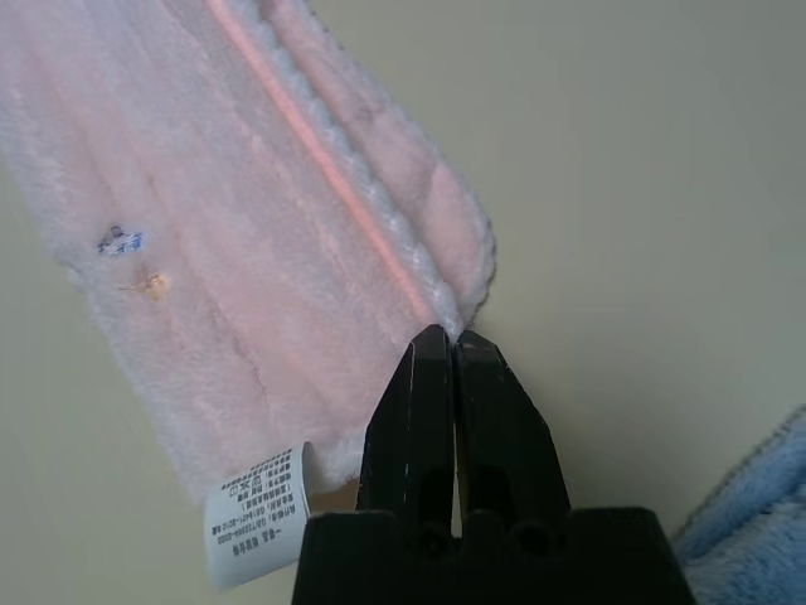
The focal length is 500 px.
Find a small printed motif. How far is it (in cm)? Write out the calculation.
Location: (120, 240)
Opposite edges: (101, 241), (142, 241)
Span in the image = 142 - 101 = 41 px
Real span ≈ 1.3 cm
Depth = focal length * real span / span in the image = 500 * 1.3 / 41 = 15.9 cm
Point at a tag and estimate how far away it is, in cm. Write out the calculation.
Location: (258, 511)
Opposite edges: (252, 468), (260, 576)
Span in the image = sqrt((260 - 252)^2 + (576 - 468)^2) = 108 px
Real span ≈ 2.2 cm
Depth = focal length * real span / span in the image = 500 * 2.2 / 108 = 10.2 cm
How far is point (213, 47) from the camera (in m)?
0.17
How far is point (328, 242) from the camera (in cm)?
15.0
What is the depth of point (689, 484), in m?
0.15
